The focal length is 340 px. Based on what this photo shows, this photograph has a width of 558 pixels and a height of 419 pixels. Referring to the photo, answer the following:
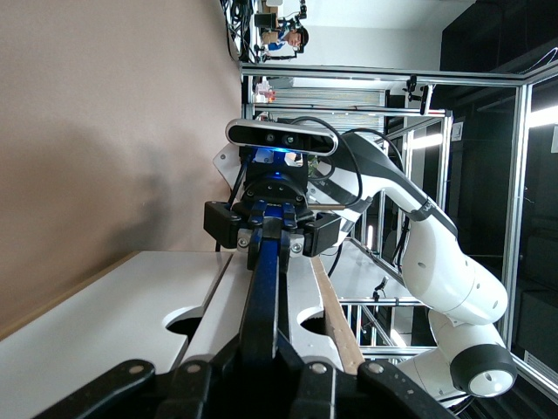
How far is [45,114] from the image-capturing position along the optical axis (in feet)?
0.779

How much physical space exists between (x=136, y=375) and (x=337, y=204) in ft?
1.314

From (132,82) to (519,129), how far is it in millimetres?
1588

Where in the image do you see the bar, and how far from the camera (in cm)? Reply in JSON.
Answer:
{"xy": [269, 278], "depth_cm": 17.8}

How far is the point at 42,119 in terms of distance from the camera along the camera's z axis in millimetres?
233

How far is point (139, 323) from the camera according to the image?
0.686 feet

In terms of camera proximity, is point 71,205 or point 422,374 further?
point 422,374

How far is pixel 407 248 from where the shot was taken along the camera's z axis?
0.564m

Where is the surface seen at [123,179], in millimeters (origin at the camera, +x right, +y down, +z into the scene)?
(-169, -36, 360)

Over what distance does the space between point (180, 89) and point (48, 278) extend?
0.407 metres

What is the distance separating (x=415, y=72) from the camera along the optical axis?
1.289 m

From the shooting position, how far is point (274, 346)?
0.127m

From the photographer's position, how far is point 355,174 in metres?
0.479

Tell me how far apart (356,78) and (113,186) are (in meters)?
1.201

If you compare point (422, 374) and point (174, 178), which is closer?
point (174, 178)

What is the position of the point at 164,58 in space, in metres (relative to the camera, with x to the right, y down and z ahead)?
(-0.166, -0.220, 0.476)

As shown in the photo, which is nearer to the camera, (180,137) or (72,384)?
(72,384)

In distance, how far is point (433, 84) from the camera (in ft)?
4.272
